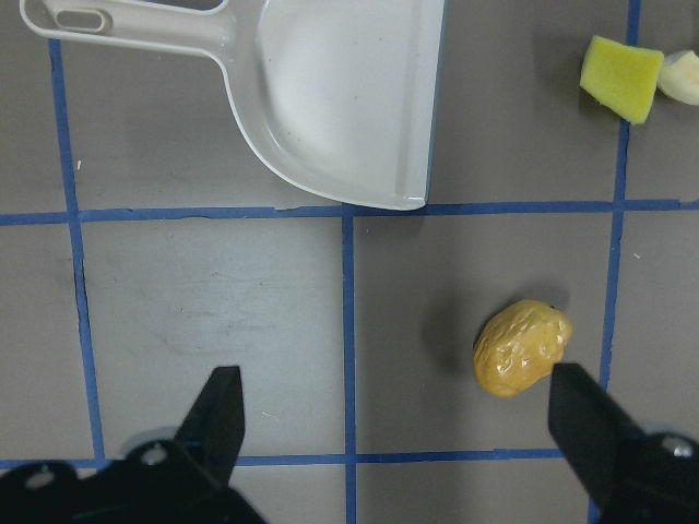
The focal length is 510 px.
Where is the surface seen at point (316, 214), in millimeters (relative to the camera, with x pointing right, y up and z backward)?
(-34, 41, -447)

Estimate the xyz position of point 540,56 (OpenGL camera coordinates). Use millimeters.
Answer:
(160, 176, -434)

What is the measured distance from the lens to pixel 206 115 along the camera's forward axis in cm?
44.0

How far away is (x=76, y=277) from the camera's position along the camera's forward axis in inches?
17.64

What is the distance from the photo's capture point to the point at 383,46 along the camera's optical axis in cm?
41.9

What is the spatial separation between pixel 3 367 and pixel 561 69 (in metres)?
0.560

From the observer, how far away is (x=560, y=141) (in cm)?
44.4

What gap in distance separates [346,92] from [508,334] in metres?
0.244

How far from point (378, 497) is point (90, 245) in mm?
347

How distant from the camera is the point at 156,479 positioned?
0.090 meters

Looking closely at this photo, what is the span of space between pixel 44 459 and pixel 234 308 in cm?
22.3

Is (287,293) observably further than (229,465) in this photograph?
Yes

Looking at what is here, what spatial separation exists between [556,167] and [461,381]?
21.0 centimetres

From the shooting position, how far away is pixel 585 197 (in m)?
0.450

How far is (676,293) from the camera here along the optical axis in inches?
18.09

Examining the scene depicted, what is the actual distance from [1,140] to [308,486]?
0.412 meters

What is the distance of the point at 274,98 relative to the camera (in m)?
0.425

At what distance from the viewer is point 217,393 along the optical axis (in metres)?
0.122

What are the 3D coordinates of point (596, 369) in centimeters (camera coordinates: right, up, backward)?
(22.3, -10.0, -46.3)

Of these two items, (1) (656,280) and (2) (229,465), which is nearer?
(2) (229,465)

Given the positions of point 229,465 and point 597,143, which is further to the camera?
point 597,143
